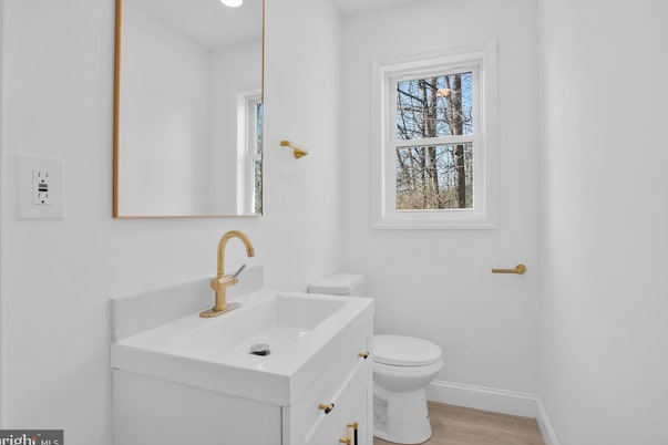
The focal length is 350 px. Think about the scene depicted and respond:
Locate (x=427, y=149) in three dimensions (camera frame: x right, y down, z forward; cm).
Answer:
(65, -51, 241)

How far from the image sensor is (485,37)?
6.90 feet

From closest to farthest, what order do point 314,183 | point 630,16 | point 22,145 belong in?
point 22,145 < point 630,16 < point 314,183

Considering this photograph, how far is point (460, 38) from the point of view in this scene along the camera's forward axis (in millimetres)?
2163

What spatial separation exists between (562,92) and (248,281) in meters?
1.59

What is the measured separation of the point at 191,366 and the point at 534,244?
6.34 ft

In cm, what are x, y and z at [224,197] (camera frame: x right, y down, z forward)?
(-41, -9, 131)

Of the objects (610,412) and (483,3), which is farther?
(483,3)

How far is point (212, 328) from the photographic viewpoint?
3.45 feet

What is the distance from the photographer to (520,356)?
2043mm

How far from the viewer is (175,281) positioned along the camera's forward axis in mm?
1102

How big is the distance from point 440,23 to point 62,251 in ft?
7.69

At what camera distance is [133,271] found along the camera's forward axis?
965mm

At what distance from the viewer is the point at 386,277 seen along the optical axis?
2347mm

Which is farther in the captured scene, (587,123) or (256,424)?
(587,123)

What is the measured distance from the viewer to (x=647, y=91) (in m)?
0.86

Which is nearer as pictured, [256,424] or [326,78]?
[256,424]

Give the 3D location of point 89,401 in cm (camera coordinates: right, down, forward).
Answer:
(-59, 43, 86)

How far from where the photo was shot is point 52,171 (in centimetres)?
77

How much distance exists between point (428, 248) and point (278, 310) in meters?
1.21

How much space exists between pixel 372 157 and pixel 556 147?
1102 mm

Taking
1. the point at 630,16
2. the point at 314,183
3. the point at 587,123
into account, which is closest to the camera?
the point at 630,16

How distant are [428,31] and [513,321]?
1.90 meters
